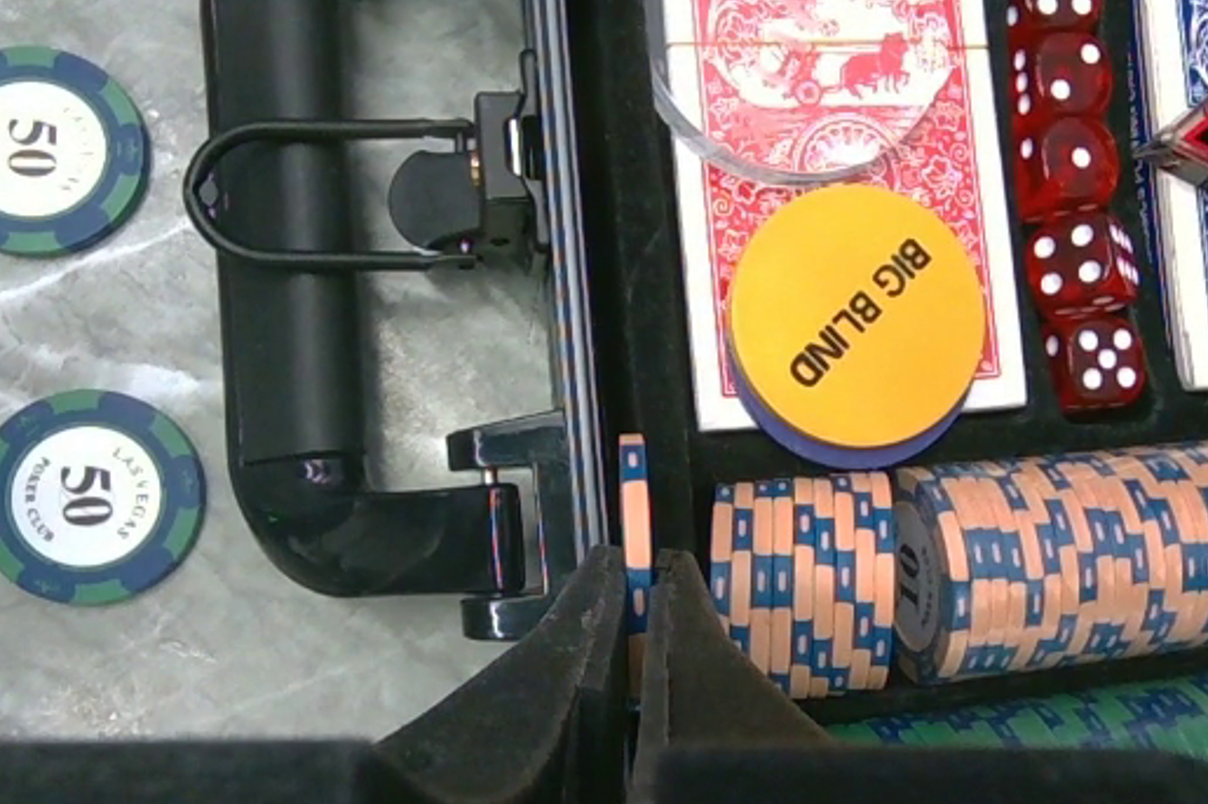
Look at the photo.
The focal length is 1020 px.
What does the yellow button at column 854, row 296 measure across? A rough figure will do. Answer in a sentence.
Side to side, the width of the yellow button at column 854, row 296 is about 5 centimeters.
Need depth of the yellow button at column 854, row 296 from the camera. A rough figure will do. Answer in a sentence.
The z-distance from the camera to the yellow button at column 854, row 296 is 18 centimeters.
